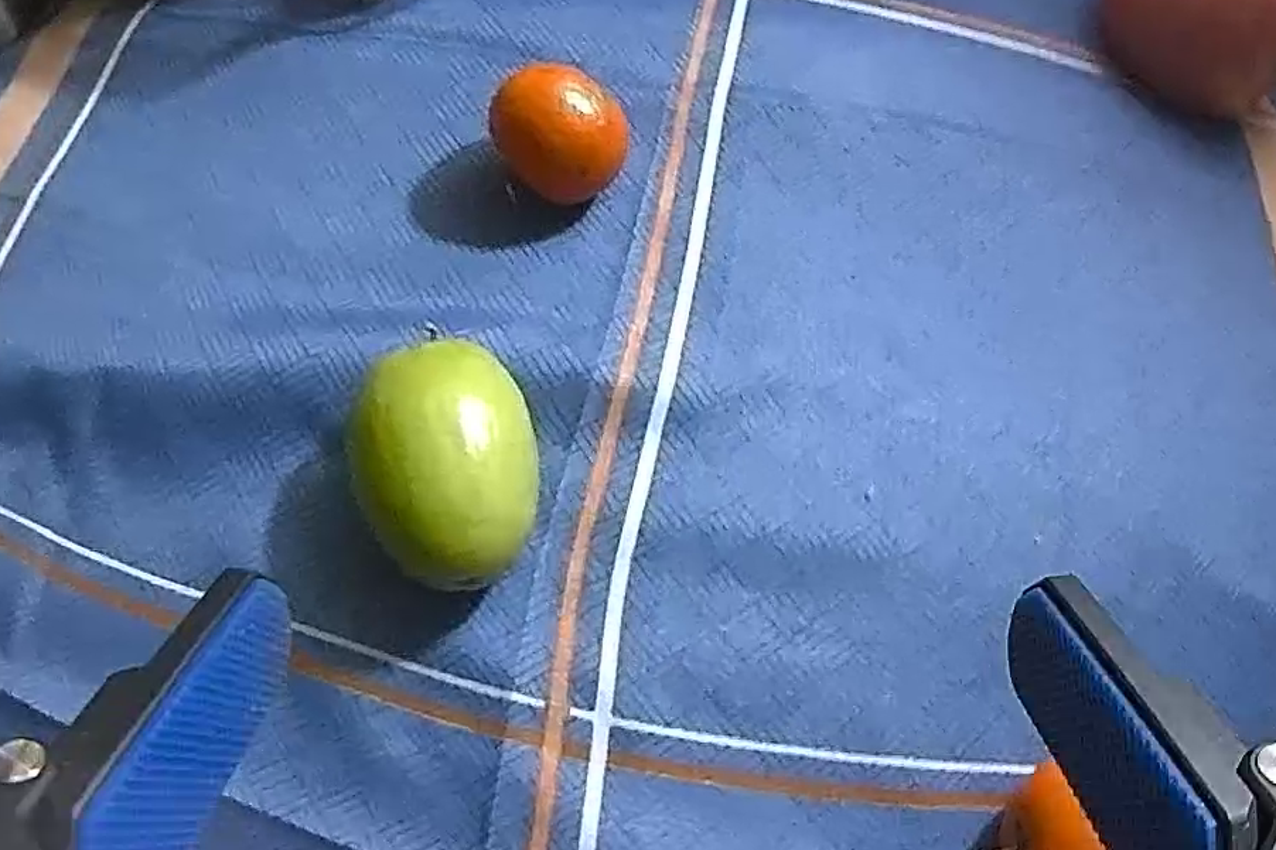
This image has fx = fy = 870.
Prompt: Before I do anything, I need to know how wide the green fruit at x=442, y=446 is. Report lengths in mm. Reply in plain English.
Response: To fit around the green fruit at x=442, y=446, the fingers should spread 37 mm.

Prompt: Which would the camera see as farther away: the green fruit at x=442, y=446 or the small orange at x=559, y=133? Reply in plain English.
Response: Checking the green fruit at x=442, y=446 against the small orange at x=559, y=133, the farther from the camera turns out to be the small orange.

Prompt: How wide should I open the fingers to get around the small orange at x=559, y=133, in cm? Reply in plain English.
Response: A gripper closing on the small orange at x=559, y=133 needs an opening of about 3.7 cm.

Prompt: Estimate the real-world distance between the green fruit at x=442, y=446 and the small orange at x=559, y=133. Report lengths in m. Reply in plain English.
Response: Taking depth into account, the green fruit at x=442, y=446 and the small orange at x=559, y=133 are 0.084 m apart.

